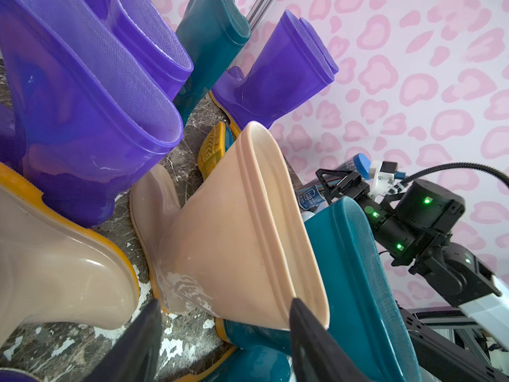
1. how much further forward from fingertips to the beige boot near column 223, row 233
10.0 centimeters from the fingertips.
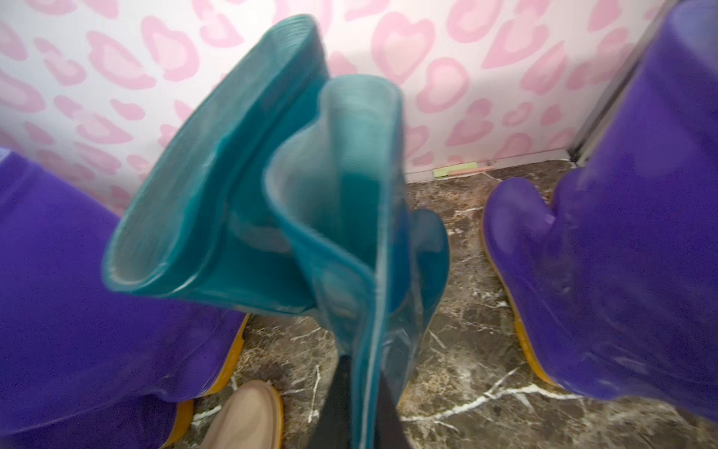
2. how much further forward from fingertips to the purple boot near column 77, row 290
7.4 centimeters from the fingertips.
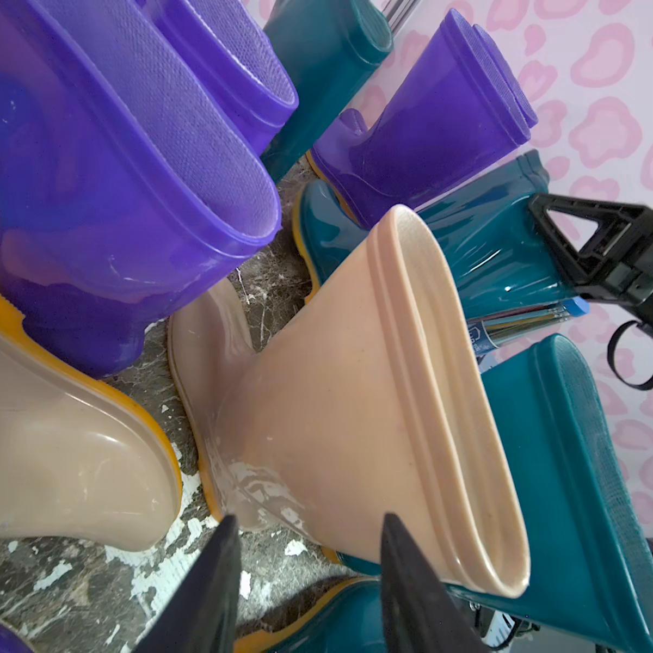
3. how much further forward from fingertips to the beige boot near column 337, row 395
9.4 centimeters from the fingertips.
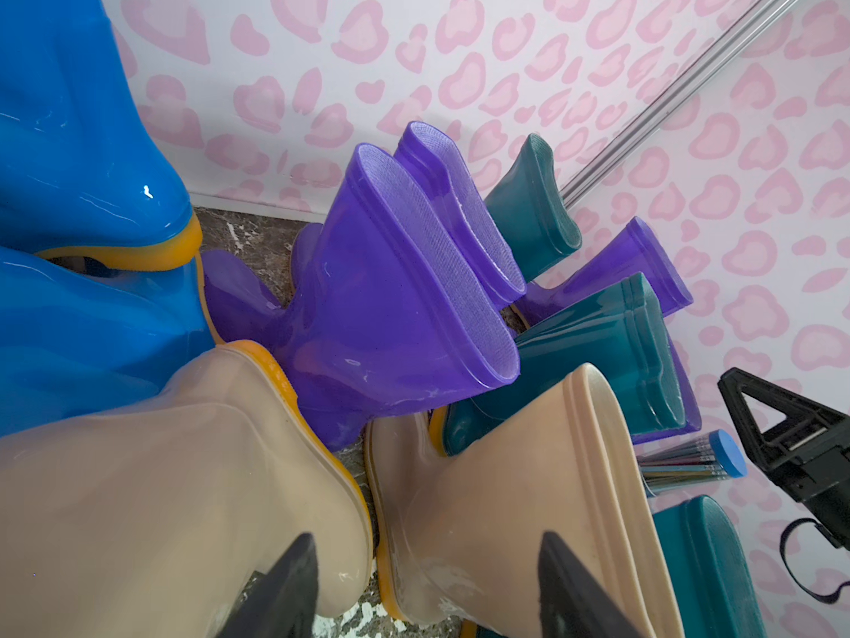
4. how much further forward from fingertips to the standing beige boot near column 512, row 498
13.3 centimeters from the fingertips.
